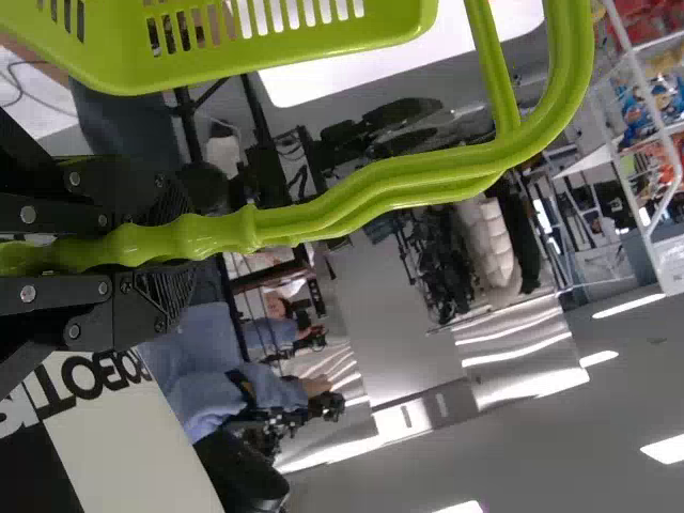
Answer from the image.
What distance separates the spot at (658,353) from the camera? Answer: 4.53 m
Depth of the spot at (497,235) from the viewer? Answer: 3.14 m
What is the depth value of the spot at (547,162)? Answer: 3.43 m
Guess how far the spot at (481,381) is from the lens. Answer: 3.74 m
Tell me which of the spot at (156,112) and the spot at (372,60) sits nearer to the lens. Answer: the spot at (372,60)
What's the camera depth reading for the spot at (599,435)? Answer: 3.22 m
